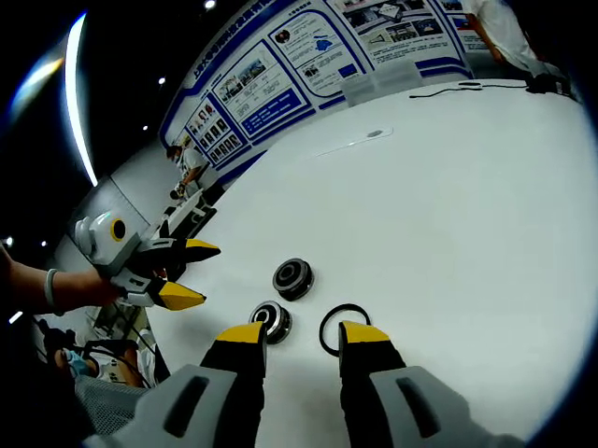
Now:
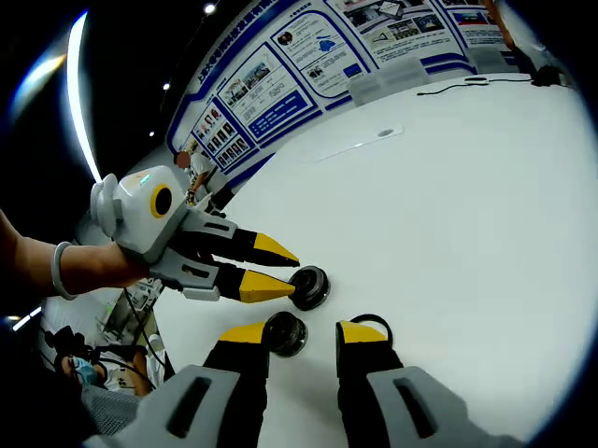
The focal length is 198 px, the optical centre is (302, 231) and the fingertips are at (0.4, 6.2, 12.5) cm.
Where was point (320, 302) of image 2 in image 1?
[304, 293]
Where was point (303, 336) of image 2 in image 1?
[287, 324]
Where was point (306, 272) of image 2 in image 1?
[291, 264]
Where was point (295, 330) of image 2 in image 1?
[279, 319]
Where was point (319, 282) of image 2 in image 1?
[303, 273]
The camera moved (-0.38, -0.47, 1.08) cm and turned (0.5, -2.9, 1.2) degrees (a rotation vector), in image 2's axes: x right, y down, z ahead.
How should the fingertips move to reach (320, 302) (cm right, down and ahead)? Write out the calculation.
Match in image 1: (304, 293)
Lens distortion: small
Corrected for the turn = (304, 293) rotated by (-0.5, 2.9, -1.2) degrees = (315, 295)
Parallax in y = 295 − 302 = -7 px, too small to triangulate
Estimated depth ≈ 18.0 cm
Right of the camera ≈ 1.8 cm
Down from the camera ≈ 6.9 cm
Offset = (right, down, depth) − fingertips = (1.8, 6.9, 18.0) − (0.4, 6.2, 12.5) = (1.4, 0.7, 5.5) cm
Between the fingers? no
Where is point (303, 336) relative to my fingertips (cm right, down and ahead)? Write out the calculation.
Match in image 1: (287, 324)
Lens distortion: too large to triangulate
Estimated depth ≈ 15.6 cm
Right of the camera ≈ 0.1 cm
Down from the camera ≈ 9.2 cm
Offset = (right, down, depth) − fingertips = (0.1, 9.2, 15.6) − (0.4, 6.2, 12.5) = (-0.3, 3.0, 3.1) cm
Between the fingers? no
